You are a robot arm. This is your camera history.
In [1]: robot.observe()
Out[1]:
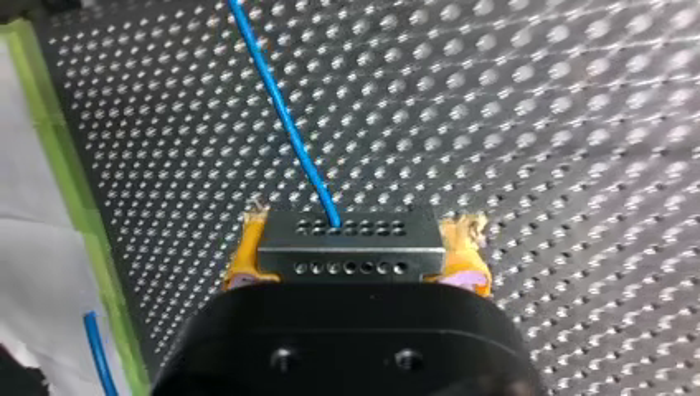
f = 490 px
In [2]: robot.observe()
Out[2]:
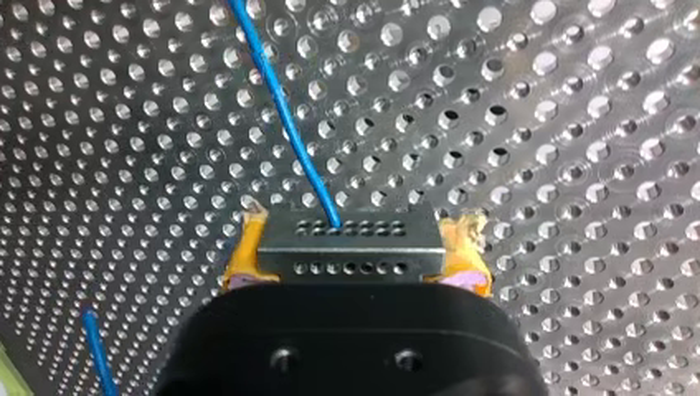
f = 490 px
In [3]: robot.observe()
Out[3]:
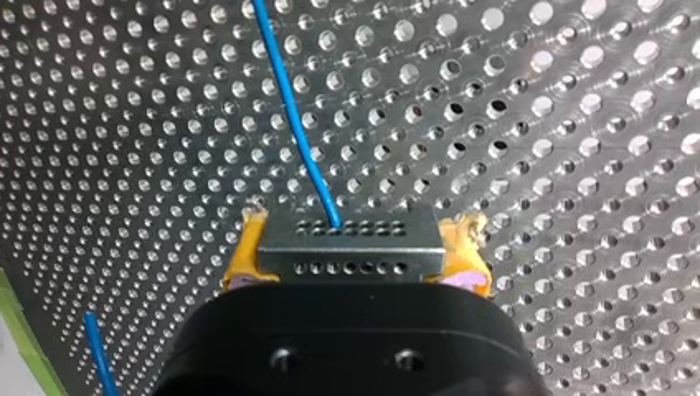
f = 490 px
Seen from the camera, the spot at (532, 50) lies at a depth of 21.7 cm.
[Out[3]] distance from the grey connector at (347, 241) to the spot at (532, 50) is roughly 15.0 cm
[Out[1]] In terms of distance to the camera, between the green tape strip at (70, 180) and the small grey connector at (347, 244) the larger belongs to the green tape strip.
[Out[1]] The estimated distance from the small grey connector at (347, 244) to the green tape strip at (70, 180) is 50.7 cm.
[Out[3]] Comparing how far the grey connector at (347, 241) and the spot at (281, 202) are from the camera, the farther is the spot at (281, 202).
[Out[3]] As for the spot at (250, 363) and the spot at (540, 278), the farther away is the spot at (540, 278).
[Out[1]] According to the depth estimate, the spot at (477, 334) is 7.7 cm from the camera.
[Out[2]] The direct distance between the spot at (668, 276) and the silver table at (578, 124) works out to 8.7 cm.
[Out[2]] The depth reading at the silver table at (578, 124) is 20.7 cm.
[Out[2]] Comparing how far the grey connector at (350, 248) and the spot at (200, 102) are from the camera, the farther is the spot at (200, 102).
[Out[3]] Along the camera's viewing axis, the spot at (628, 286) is 25.2 cm out.
